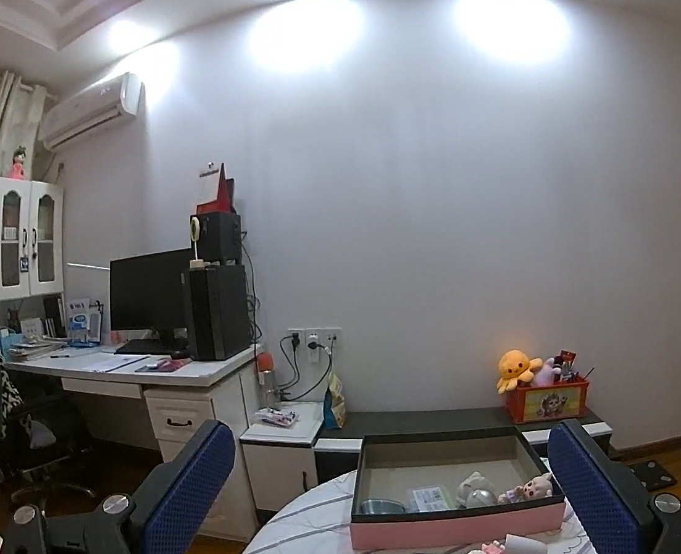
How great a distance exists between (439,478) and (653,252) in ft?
5.39

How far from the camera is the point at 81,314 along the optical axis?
6.196 feet

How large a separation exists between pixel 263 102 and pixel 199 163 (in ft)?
1.41

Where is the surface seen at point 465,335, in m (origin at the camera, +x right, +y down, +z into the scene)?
(0.530, 0.246, 1.542)

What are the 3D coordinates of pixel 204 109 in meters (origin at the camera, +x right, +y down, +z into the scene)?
(-0.722, -0.877, 1.760)

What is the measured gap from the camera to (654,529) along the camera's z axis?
45 mm

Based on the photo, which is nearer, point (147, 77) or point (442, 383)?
point (442, 383)

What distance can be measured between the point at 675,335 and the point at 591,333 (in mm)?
546

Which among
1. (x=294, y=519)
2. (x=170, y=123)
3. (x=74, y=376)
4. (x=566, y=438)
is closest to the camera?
(x=566, y=438)

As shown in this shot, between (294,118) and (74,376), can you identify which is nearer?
(74,376)

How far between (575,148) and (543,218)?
1.303 ft

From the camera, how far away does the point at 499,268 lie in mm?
1514

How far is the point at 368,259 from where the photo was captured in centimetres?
160.9

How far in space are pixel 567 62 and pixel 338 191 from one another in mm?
1340

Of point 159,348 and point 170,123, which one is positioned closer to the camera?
point 159,348

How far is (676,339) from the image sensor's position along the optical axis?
1337 mm

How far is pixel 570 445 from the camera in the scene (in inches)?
3.30

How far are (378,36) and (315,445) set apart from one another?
72.66 inches

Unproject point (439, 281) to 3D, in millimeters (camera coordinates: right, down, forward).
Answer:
(412, 18, 1559)

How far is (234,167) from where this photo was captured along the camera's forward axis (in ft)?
5.65

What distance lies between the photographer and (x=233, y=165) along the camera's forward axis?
1.72 meters

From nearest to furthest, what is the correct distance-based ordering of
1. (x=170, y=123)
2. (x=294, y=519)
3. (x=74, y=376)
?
(x=294, y=519), (x=74, y=376), (x=170, y=123)

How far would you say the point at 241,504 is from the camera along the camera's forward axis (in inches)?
48.63
